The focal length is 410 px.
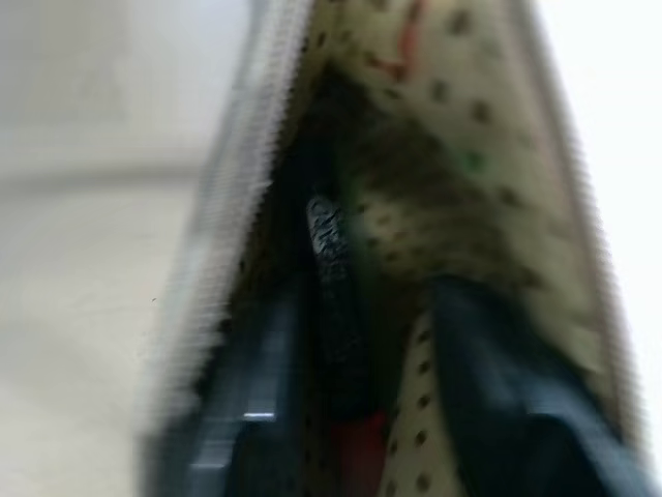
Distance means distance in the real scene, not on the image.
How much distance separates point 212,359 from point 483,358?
0.04 metres

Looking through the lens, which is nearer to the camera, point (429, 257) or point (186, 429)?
point (186, 429)

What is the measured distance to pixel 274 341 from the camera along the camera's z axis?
0.07 metres

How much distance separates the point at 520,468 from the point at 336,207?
79 mm

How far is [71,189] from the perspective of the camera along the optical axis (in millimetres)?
139

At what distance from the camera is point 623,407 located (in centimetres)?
6.0

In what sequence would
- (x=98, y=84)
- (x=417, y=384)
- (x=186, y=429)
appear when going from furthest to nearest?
(x=98, y=84)
(x=417, y=384)
(x=186, y=429)

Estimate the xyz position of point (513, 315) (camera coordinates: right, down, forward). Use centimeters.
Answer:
(3.4, 1.2, 7.2)

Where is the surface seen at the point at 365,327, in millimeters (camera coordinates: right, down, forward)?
(11, 22, 114)

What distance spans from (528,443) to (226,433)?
4.4cm

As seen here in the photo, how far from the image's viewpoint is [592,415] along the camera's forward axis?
5.7 centimetres

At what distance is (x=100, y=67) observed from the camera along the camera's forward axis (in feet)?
0.48

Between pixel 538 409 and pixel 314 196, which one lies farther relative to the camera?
pixel 314 196

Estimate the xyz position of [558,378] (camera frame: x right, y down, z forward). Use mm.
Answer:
(35, 20, 61)

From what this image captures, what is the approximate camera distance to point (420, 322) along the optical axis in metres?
0.10

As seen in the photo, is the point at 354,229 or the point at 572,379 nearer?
the point at 572,379

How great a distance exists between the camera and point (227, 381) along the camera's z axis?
61 millimetres

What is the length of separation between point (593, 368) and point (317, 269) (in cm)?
7.1

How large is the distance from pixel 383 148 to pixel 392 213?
0.058ft

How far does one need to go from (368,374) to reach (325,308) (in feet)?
0.07

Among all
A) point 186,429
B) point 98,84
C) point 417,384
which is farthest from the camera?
point 98,84

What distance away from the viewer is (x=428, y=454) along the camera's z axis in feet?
0.27

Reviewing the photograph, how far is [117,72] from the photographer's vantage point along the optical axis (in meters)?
0.15
